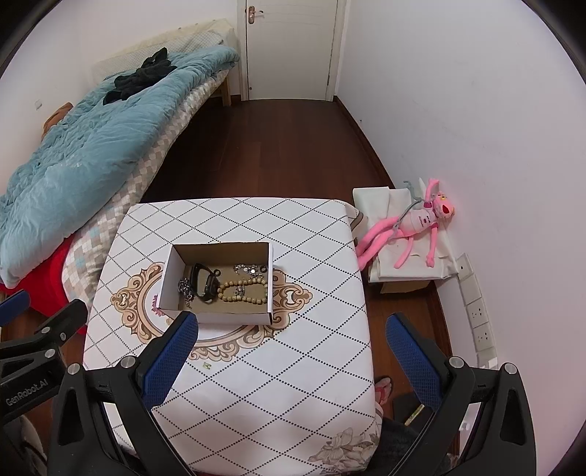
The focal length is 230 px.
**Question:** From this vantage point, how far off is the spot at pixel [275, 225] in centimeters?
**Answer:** Depth: 46.9 centimeters.

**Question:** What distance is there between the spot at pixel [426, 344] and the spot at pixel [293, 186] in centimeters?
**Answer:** Approximately 117.1 centimeters.

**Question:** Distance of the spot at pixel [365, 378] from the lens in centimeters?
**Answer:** 31.0 centimeters or so.

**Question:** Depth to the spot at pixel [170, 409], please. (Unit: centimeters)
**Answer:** Maybe 26.1 centimeters.

